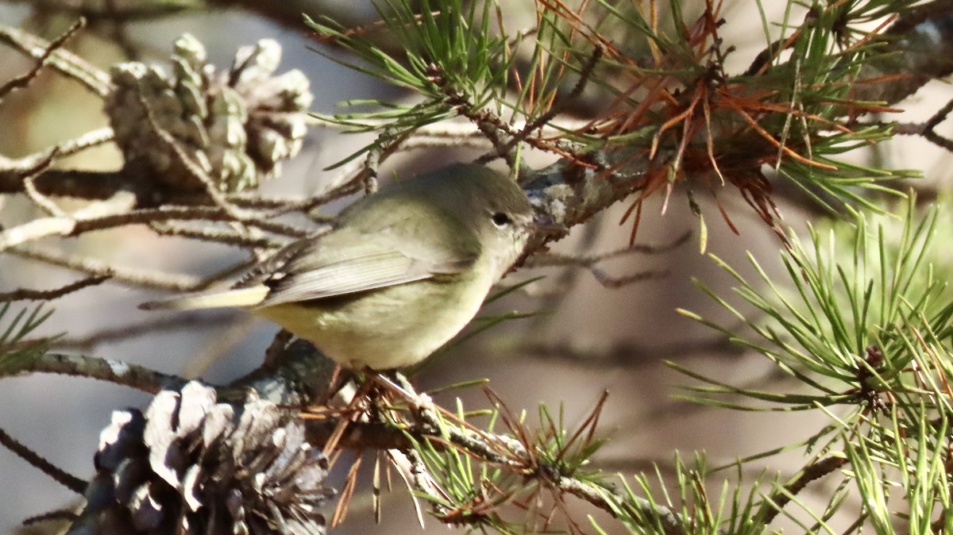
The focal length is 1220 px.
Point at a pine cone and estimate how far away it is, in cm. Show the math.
Position in the image: (204, 471)
Edges: (97, 471), (326, 469)
Apparent span = √((326 - 97)² + (471 - 469)²) = 229 px
True span ≈ 5.1 cm
Distance from the camera = focal length × true span / apparent span = 1220 × 5.1 / 229 = 27.2 cm
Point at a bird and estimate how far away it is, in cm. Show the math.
Position in the image: (391, 269)
Edges: (140, 306), (540, 215)
Apparent span = √((540 - 140)² + (306 - 215)²) = 410 px
True span ≈ 12.3 cm
Distance from the camera = focal length × true span / apparent span = 1220 × 12.3 / 410 = 36.6 cm
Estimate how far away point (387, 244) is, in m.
0.374
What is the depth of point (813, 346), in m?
0.287
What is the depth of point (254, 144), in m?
0.451
